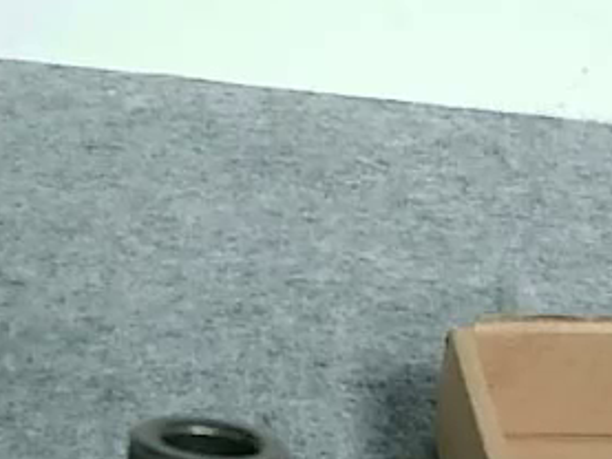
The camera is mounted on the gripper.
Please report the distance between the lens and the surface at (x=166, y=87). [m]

0.44 metres.

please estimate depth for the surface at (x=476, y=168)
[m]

0.41 metres.

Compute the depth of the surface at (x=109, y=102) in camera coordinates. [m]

0.43 metres.

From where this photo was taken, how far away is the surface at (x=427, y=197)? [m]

0.39 metres.

